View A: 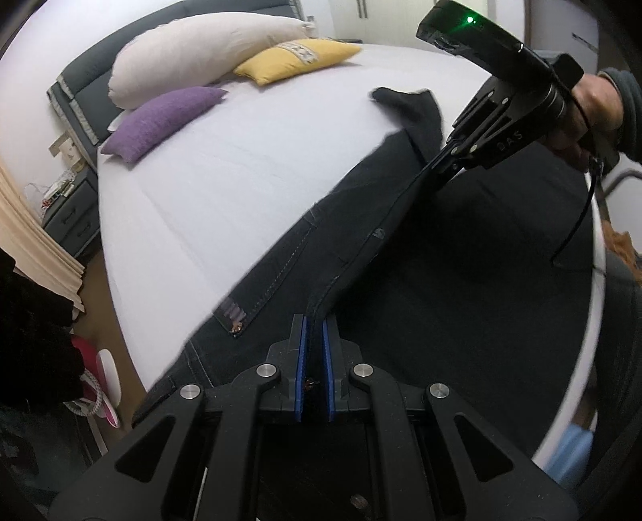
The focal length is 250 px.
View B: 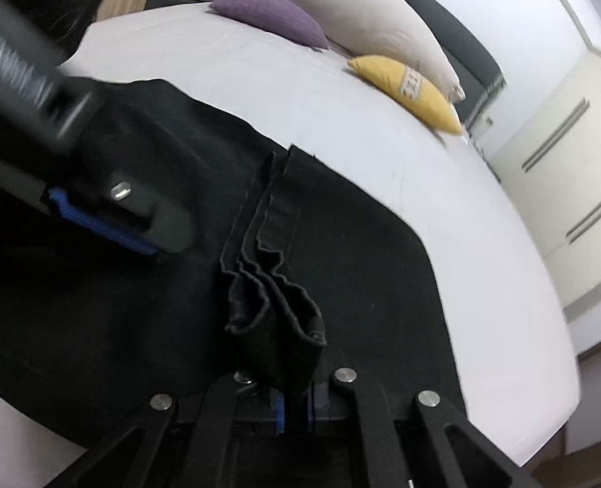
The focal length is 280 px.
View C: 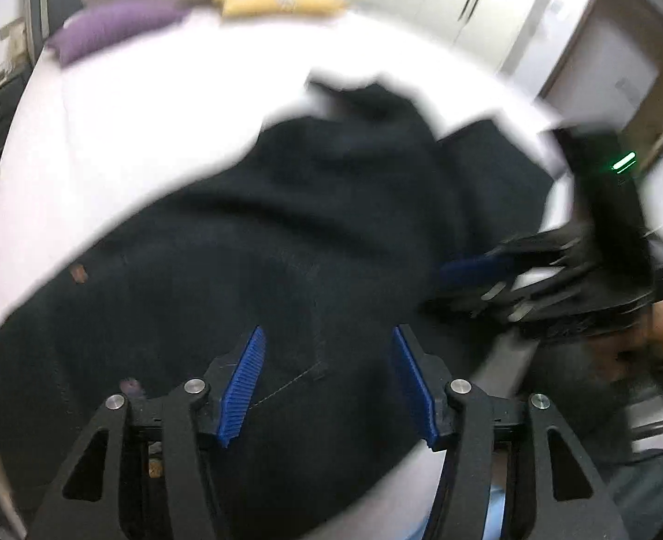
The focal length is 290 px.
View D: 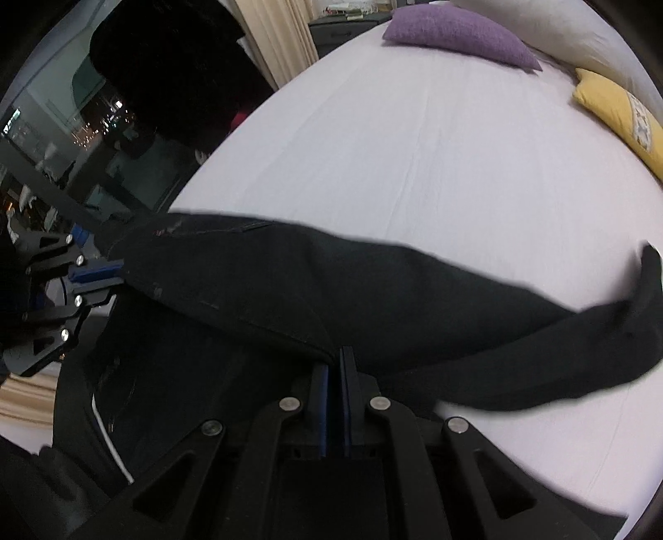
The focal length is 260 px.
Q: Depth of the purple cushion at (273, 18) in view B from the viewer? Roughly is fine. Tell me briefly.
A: It's roughly 654 mm from the lens.
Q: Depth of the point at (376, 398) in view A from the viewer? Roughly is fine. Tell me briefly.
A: Maybe 65 mm.
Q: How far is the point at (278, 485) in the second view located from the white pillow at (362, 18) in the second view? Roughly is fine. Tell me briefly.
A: Straight line: 1296 mm.
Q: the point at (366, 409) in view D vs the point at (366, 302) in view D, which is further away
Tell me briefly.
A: The farther one is the point at (366, 302) in view D.
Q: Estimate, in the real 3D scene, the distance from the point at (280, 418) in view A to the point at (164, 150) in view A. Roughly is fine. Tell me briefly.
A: My estimate is 746 mm.
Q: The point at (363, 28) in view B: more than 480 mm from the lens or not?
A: Yes.
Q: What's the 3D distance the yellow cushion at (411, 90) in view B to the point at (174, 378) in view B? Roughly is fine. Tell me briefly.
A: About 934 mm apart.
